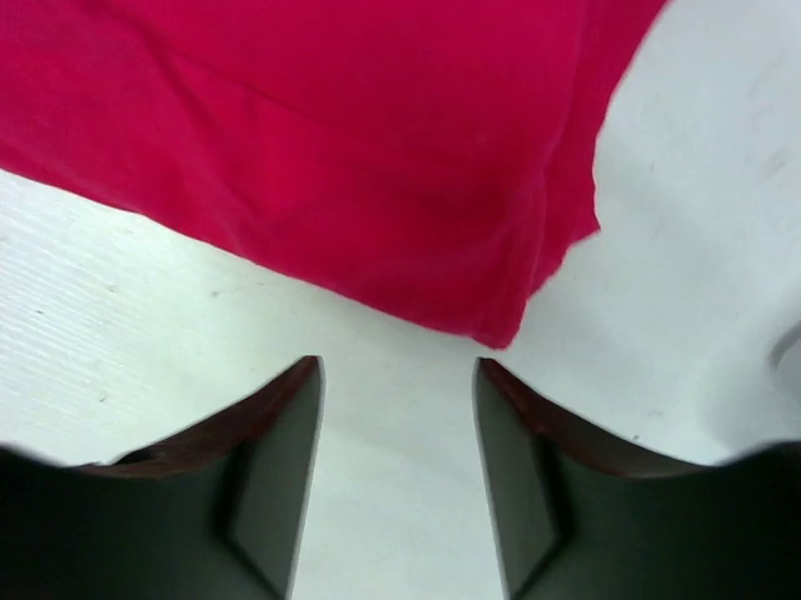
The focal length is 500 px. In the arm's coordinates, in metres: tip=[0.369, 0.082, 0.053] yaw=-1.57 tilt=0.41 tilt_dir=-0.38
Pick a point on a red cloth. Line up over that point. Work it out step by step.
Red cloth: at (388, 150)
Going straight down, the gripper lands at: (380, 303)
Gap right in the picture: about 0.004 m
Gap up in the picture: about 0.055 m
Picture right, in the arm's axes = (cos(yaw), sin(yaw)) = (cos(-1.57), sin(-1.57)) = (0.001, -1.000)
Picture up, in the arm's axes = (-sin(yaw), cos(yaw)) = (1.000, 0.001)
Move = gap right * picture right + gap up * picture up = 0.004 * (0.001, -1.000) + 0.055 * (1.000, 0.001) = (0.055, -0.004) m
New position = tip + move = (0.369, 0.082) + (0.055, -0.004) = (0.424, 0.078) m
Length of the move = sqrt(0.055^2 + (-0.004)^2) = 0.055 m
Lined up before the move (within 0.02 m)? 0.055 >= 0.02, so no
